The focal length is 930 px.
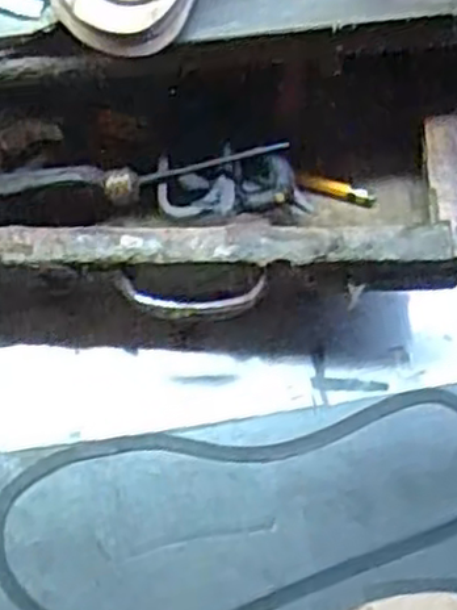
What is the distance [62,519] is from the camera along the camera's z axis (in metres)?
0.462

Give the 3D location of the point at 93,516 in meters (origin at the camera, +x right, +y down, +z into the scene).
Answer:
(-0.066, 0.103, 0.464)

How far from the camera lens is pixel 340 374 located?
0.526 m

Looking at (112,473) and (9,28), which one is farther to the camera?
(112,473)

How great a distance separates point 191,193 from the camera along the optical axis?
46.9cm

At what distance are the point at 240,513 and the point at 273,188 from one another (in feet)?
0.544

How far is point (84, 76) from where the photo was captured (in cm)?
43.0

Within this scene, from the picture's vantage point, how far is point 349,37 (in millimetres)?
429

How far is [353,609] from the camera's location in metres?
0.456

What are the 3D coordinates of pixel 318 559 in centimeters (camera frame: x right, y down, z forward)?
(4.4, 12.3, 46.2)

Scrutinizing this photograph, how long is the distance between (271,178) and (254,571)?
0.645ft

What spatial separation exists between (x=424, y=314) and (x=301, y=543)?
0.149m

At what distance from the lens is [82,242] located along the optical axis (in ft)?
1.514

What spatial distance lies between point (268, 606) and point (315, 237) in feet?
0.585

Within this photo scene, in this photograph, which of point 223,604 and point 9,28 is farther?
point 223,604

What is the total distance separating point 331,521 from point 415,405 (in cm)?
7.5

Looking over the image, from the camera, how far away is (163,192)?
467 mm

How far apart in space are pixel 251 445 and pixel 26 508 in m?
0.116

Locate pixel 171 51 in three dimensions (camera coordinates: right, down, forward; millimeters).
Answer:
(-26, -115, 421)

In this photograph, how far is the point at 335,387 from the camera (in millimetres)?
523
